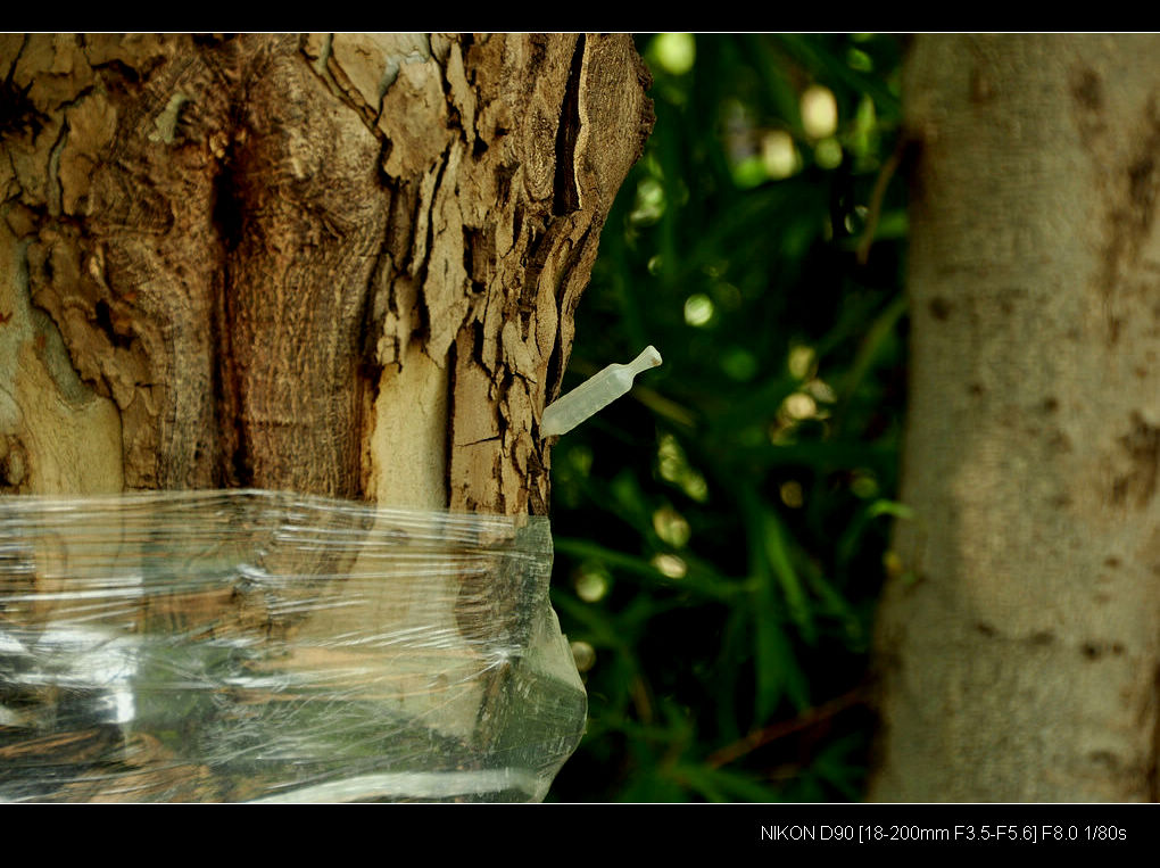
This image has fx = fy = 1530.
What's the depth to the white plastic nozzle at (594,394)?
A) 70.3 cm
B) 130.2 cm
A)
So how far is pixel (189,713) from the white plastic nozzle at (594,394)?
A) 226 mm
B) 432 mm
A)
